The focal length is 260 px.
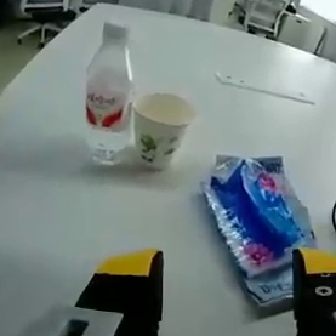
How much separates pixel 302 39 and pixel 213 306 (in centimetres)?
386.6

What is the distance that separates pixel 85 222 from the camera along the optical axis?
26.6cm

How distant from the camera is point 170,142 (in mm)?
301

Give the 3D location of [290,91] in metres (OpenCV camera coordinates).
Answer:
(0.331, -0.209, 0.621)

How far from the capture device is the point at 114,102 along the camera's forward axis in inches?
10.12

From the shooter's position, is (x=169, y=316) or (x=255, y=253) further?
(x=255, y=253)

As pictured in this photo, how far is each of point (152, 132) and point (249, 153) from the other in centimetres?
18.3

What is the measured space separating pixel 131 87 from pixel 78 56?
356 millimetres

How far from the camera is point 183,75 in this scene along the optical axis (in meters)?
0.546

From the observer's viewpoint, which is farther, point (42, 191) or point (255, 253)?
point (42, 191)

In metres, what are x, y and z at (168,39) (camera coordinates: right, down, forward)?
(-0.014, -0.382, 0.706)

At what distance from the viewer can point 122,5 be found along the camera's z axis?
94.1 cm

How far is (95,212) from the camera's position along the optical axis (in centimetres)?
27.6

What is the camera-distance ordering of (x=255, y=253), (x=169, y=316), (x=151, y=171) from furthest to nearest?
(x=151, y=171) → (x=255, y=253) → (x=169, y=316)

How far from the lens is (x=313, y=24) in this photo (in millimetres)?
2829

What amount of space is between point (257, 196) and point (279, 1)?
3499 mm

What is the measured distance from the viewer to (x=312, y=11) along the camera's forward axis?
316.3cm

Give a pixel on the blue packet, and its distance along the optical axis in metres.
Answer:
[257, 215], 0.267 metres
